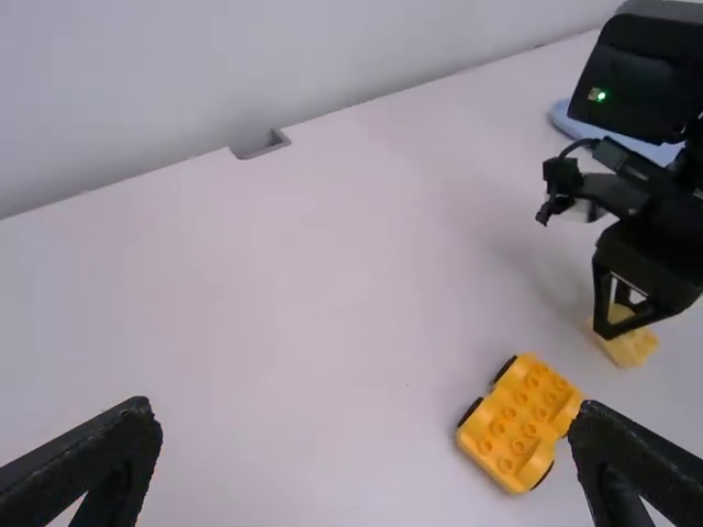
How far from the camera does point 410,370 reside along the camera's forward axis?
33.1 centimetres

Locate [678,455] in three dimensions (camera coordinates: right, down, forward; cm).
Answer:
(5.0, 3.0, 6.8)

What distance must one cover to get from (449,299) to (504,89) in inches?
15.79

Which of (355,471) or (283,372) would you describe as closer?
(355,471)

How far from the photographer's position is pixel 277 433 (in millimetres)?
291

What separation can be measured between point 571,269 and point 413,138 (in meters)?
0.24

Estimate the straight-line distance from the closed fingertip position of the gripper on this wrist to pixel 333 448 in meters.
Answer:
0.21

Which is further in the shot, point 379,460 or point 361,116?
point 361,116

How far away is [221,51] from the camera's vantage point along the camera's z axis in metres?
0.41

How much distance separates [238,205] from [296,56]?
0.19 m

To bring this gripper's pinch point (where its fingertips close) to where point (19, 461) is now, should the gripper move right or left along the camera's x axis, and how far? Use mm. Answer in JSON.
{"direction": "left", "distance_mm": 52}

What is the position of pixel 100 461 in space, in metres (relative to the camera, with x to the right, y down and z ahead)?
(-0.046, 0.034, 0.075)

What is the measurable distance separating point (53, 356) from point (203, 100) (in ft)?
0.91

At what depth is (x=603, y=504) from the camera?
8.2 cm

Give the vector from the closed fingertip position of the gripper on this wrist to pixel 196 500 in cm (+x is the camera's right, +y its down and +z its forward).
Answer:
(-10.2, 10.8, 16.6)

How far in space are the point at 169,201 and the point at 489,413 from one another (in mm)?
338

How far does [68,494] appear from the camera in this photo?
68 millimetres

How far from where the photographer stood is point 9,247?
0.36m

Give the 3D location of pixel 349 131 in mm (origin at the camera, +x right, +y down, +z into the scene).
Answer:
(-13, -164, 516)

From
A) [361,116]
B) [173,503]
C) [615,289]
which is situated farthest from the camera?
[361,116]

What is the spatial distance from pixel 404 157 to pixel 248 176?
6.99 inches

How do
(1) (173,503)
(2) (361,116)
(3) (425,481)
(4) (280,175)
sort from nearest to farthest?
(1) (173,503) < (3) (425,481) < (4) (280,175) < (2) (361,116)

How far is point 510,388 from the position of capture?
1.005 feet

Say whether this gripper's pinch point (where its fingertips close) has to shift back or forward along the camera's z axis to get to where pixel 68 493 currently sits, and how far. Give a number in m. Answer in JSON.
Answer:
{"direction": "back", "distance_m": 0.027}

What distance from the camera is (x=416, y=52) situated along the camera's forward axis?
0.58 meters

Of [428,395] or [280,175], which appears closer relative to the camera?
[428,395]

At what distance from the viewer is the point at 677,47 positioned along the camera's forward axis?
0.22 m
